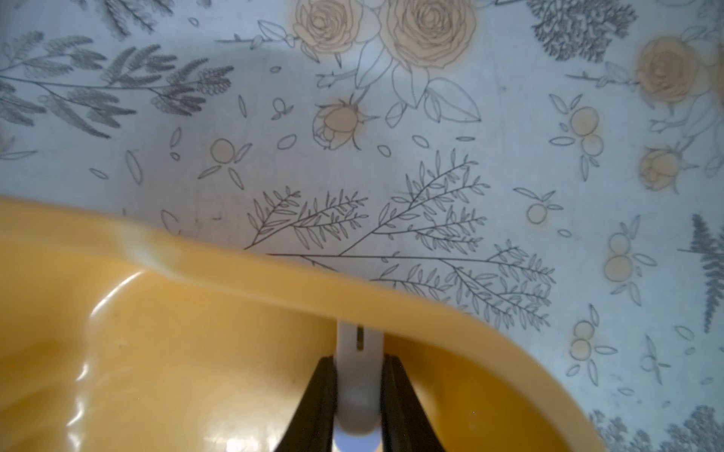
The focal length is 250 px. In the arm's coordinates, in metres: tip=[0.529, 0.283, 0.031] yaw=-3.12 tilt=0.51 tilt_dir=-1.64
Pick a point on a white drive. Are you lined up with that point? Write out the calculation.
White drive: at (358, 341)
Spot straight below the gripper: (360, 370)
Error right in the image ≈ -0.001 m
Error up in the image ≈ 0.014 m
Image right, in the arm's axes = (cos(yaw), sin(yaw)) = (cos(-3.12), sin(-3.12)) = (-1.000, -0.022)
Image up, in the arm's axes = (-sin(yaw), cos(yaw)) = (0.022, -1.000)
Move = error right × image right + error up × image up = -0.001 × (-1.000, -0.022) + 0.014 × (0.022, -1.000) = (0.001, -0.014) m
New position = tip + move = (0.529, 0.283) + (0.001, -0.014) = (0.530, 0.269) m
Distance to move = √(0.001² + (-0.014)²) = 0.014 m
Lined up (within 0.02 m)? 0.014 < 0.02, so yes
